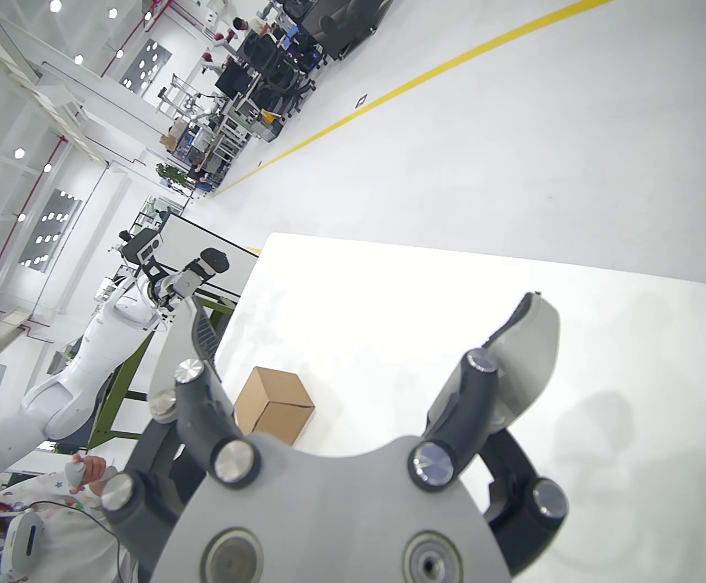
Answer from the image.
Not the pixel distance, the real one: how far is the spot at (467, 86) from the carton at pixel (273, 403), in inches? Somewhere around 69.8 in.
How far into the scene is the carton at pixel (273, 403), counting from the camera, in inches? Maybe 14.2 in.
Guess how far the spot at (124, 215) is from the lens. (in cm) Looks like 472.3 cm.
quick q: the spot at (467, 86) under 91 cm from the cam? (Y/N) N
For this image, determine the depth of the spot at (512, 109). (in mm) It's 1112 mm away.
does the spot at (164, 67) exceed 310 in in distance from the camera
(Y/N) N
